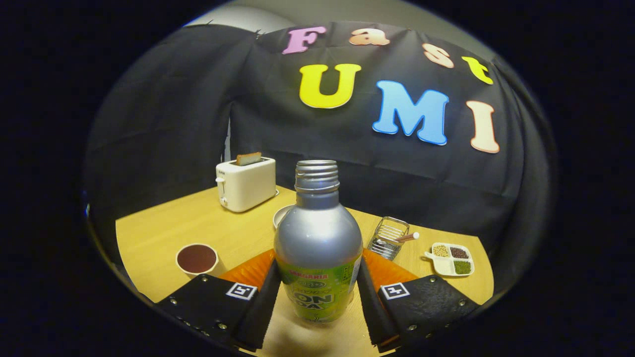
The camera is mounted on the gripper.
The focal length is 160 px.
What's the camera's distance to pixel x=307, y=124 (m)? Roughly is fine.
approx. 0.71 metres
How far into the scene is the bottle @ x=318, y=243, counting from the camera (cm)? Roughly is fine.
approx. 9 centimetres
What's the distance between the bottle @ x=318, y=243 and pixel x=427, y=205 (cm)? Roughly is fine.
approx. 67 centimetres
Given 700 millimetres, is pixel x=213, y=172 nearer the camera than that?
no
